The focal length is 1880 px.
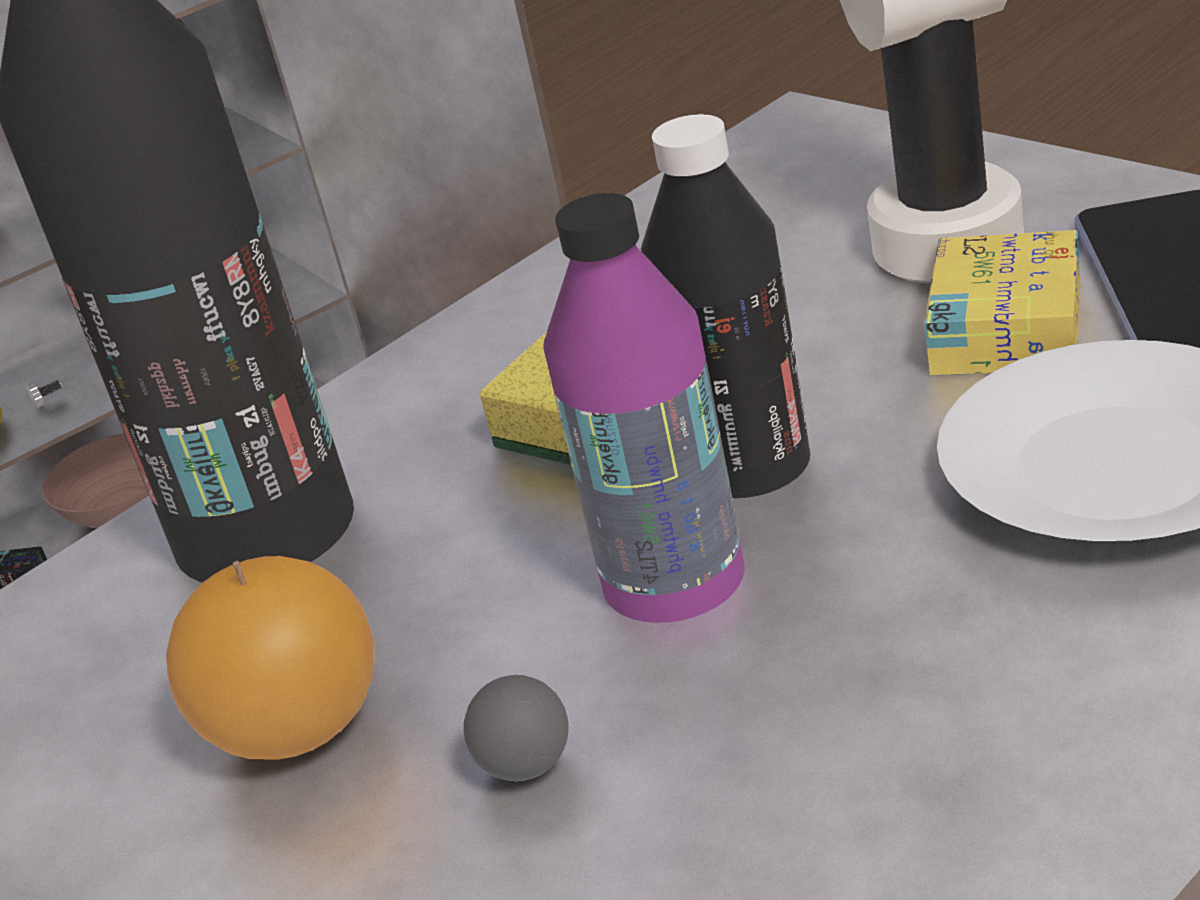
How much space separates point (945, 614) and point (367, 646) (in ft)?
0.754

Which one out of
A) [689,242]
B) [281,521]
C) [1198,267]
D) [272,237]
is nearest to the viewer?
[689,242]

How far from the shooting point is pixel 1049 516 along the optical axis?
771mm

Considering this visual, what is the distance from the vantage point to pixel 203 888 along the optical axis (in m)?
0.702

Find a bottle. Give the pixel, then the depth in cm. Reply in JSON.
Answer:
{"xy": [731, 302], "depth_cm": 78.6}

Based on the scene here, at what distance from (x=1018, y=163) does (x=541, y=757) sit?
518 mm

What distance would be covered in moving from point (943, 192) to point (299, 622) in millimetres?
416

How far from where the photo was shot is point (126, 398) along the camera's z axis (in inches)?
32.01

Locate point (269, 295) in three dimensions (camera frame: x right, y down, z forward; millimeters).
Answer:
(-143, -67, 811)

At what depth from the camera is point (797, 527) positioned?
815 mm

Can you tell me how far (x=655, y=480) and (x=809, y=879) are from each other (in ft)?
0.562

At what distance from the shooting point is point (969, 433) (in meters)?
0.823

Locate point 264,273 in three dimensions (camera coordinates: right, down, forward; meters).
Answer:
(-0.144, -0.076, 0.808)

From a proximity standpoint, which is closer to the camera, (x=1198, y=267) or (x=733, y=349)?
(x=733, y=349)

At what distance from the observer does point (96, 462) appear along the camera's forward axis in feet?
7.645

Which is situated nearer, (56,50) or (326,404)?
(56,50)

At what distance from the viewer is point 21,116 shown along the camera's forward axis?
2.429 feet

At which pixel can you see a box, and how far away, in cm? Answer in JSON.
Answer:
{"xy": [1001, 300], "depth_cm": 87.8}

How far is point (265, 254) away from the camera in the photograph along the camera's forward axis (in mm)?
810
